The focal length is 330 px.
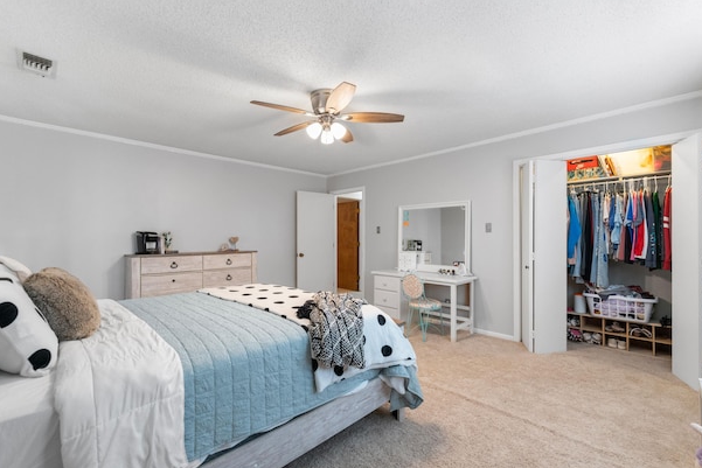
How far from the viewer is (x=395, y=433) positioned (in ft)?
6.56

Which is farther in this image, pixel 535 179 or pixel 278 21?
pixel 535 179

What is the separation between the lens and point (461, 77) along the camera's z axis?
94.6 inches

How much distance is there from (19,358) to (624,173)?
4995 millimetres

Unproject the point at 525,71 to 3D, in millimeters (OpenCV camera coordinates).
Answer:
(1209, -1130, 2332)

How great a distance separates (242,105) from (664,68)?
10.3ft

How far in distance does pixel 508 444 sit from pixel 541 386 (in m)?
0.93

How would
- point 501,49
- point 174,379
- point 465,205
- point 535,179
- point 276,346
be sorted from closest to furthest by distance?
point 174,379
point 276,346
point 501,49
point 535,179
point 465,205

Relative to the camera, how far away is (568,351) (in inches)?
136

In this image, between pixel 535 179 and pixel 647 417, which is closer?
pixel 647 417

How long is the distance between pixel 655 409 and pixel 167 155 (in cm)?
533

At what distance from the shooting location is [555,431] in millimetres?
2026

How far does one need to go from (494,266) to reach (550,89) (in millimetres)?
2039

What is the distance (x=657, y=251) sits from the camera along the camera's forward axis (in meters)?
3.34

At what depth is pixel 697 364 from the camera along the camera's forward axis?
2570mm

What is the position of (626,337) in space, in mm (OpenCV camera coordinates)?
(2886, 1092, 3517)

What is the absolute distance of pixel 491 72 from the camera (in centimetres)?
234

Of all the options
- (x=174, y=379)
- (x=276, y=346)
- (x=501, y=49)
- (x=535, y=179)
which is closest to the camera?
(x=174, y=379)

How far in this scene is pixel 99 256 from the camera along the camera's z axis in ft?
12.1

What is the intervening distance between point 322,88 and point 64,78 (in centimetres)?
187

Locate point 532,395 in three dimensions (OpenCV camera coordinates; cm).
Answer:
(135, 121, 248)

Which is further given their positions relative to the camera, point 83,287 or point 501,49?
point 501,49

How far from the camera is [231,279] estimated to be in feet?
14.2
